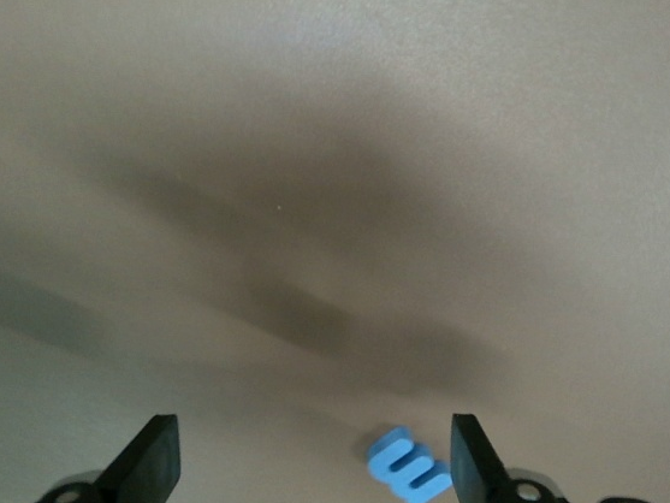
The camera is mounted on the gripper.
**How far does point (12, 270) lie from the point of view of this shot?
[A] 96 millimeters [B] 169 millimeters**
[B]

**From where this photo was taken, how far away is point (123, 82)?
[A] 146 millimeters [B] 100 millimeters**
[A]

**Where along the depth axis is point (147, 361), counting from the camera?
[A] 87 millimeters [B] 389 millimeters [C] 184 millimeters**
[C]

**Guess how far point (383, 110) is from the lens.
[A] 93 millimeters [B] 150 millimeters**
[B]

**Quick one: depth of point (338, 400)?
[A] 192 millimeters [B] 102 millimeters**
[A]

